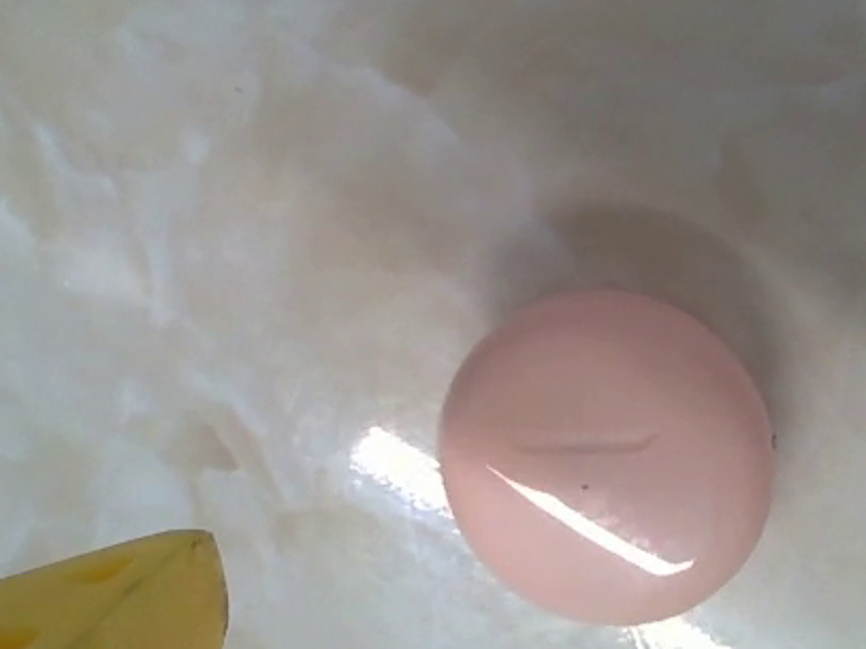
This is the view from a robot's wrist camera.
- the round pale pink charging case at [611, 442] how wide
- 4.8 cm
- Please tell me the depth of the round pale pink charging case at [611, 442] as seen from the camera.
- 11.6 cm
